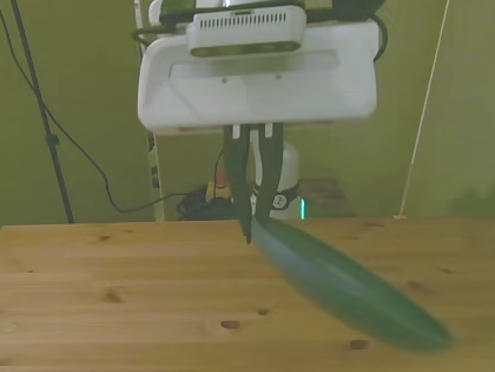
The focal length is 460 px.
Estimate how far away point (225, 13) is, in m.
0.375
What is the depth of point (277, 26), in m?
0.376
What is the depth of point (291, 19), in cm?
38.1
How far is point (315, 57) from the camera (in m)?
0.378
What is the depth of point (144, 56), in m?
0.401
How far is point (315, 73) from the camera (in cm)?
37.6
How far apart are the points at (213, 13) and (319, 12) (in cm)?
9.0
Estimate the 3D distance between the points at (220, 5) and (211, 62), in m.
0.044
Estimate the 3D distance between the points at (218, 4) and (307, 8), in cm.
7.8
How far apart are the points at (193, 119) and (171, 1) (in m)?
0.098
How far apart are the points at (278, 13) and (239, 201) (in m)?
0.154
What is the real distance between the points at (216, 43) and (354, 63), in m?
0.116
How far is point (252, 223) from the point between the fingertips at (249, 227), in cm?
1.2
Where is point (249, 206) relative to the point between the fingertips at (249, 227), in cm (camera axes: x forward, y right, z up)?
-1.2, -0.1, 1.8
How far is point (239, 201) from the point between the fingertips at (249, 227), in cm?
2.6
